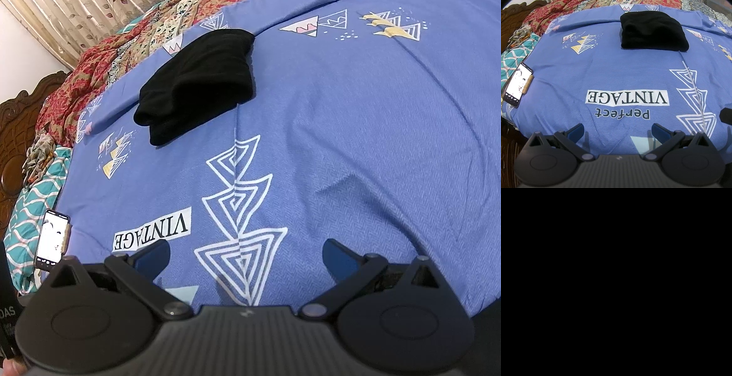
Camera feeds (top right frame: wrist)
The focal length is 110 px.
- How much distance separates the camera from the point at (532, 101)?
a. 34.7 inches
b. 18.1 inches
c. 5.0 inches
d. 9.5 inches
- d
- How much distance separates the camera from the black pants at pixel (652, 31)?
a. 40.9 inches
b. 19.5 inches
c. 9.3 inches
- c
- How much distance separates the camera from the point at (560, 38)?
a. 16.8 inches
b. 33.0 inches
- a
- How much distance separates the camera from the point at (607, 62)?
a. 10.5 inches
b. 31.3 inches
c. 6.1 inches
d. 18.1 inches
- a
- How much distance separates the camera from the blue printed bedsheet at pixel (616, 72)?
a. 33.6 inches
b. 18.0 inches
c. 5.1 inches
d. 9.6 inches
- d
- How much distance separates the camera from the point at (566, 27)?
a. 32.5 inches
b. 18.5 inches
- b
